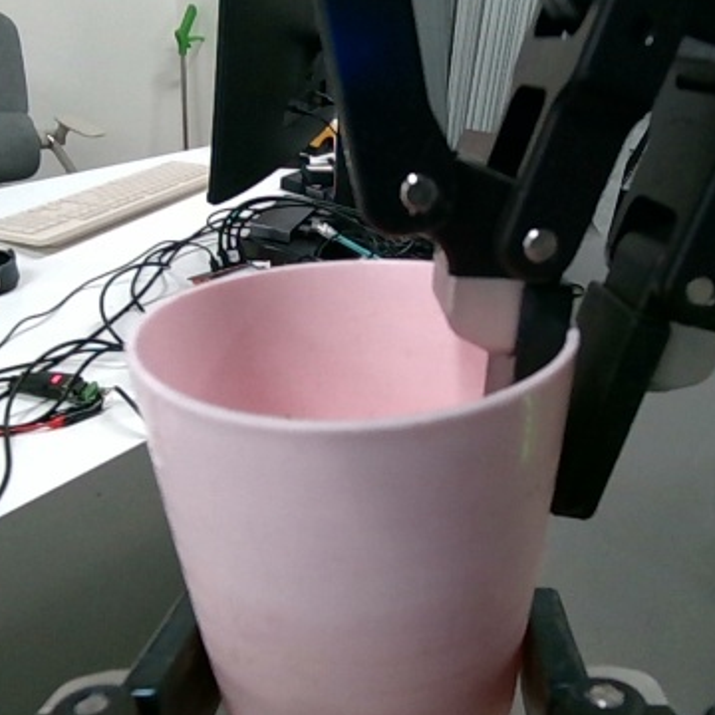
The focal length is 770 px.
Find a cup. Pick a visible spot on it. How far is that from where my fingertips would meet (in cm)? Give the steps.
Where the fingertips would meet: pixel (373, 658), depth ≈ 16.4 cm
Cup: pixel (356, 499), depth ≈ 9.5 cm
Ahead = object depth − fingertip depth = 9.5 − 16.4 = -6.9 cm
Right of the fingertips ≈ 0.2 cm
Down from the fingertips ≈ -4.6 cm
Distance = √(ahead² + right² + down²) = √((-6.9)² + 0.2² + (-4.6)²) = 8.3 cm
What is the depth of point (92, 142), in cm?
228.2
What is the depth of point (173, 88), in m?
2.609
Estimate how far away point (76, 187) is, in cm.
128.1
